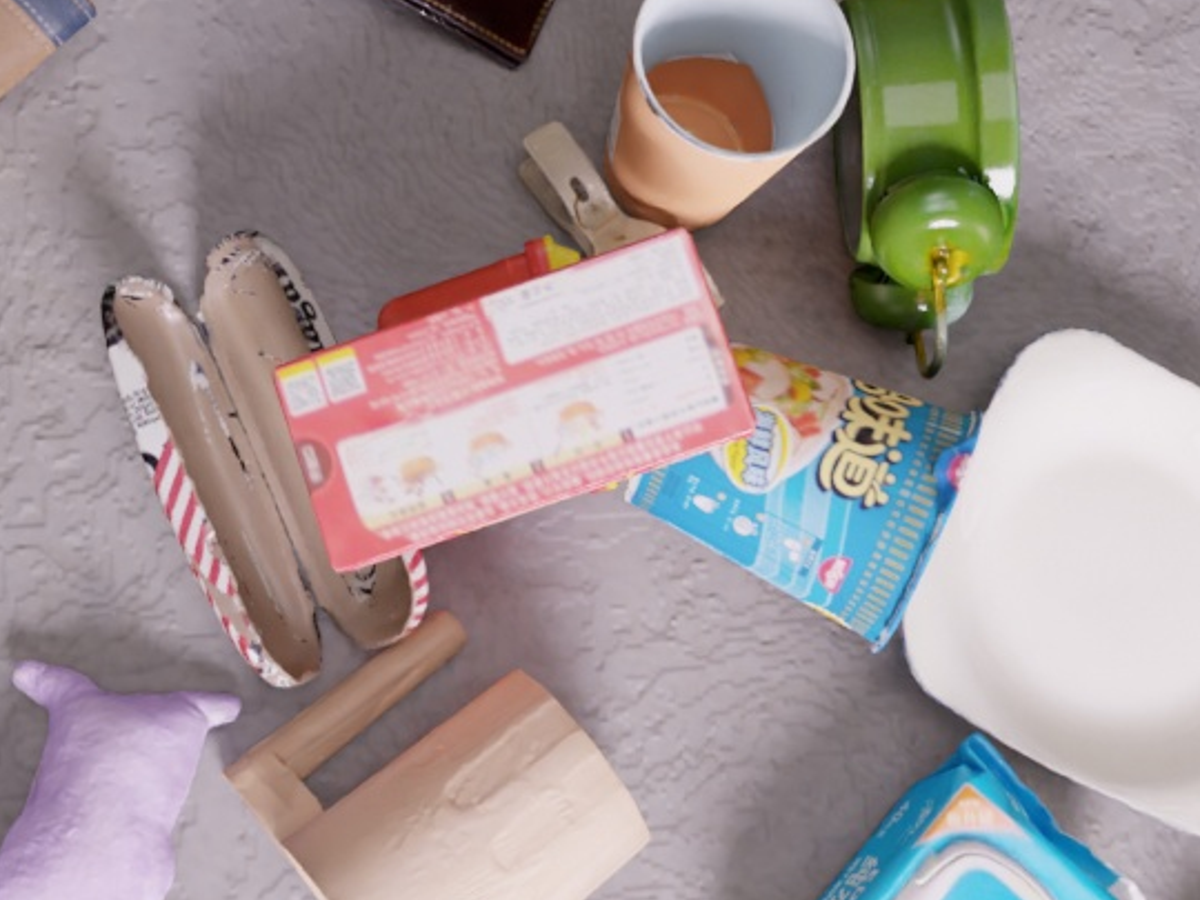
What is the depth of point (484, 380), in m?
0.69
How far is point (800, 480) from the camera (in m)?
0.71
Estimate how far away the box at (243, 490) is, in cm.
74.2
